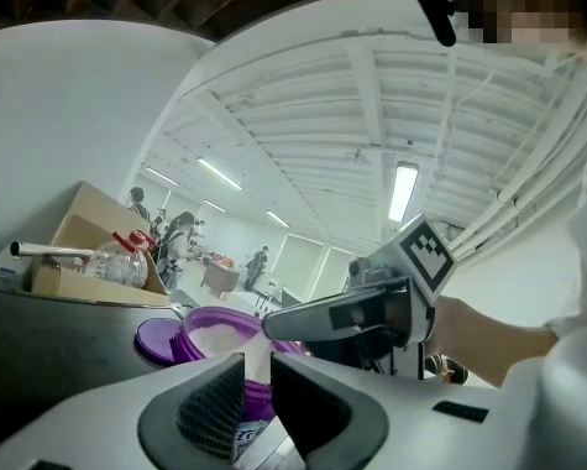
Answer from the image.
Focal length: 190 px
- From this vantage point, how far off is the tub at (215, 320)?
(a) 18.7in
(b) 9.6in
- (b) 9.6in
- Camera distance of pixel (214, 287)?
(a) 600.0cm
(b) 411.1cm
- (b) 411.1cm
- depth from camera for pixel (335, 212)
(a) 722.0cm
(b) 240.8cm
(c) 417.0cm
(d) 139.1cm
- (c) 417.0cm
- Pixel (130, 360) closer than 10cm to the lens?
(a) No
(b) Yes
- (a) No
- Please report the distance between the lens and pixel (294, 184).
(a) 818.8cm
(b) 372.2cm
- (b) 372.2cm
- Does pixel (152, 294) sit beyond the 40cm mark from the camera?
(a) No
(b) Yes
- (b) Yes
